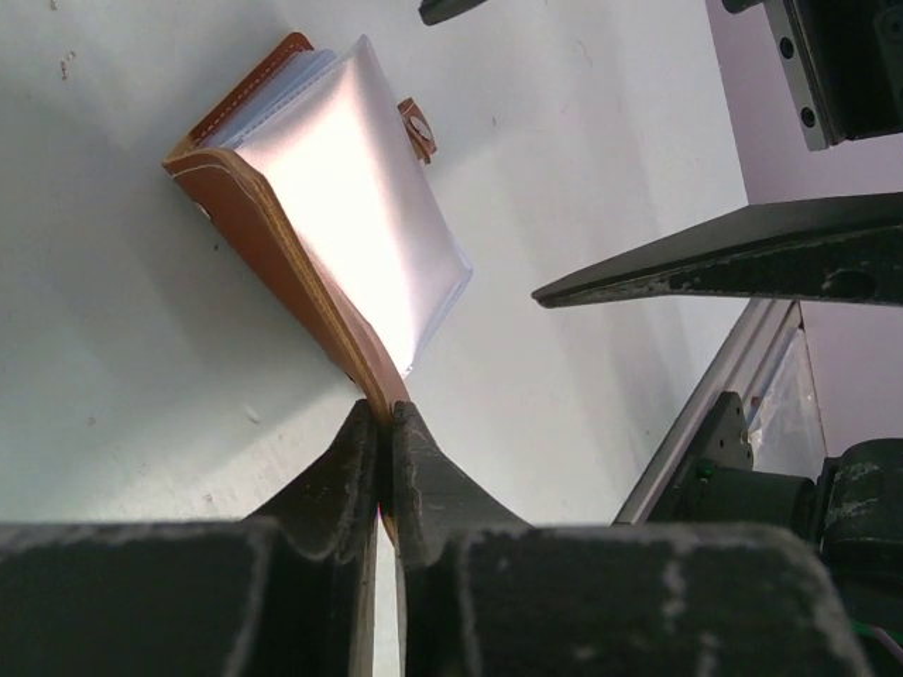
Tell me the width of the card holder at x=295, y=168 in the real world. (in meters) 0.100 meters.
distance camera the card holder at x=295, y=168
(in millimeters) 165 millimeters.
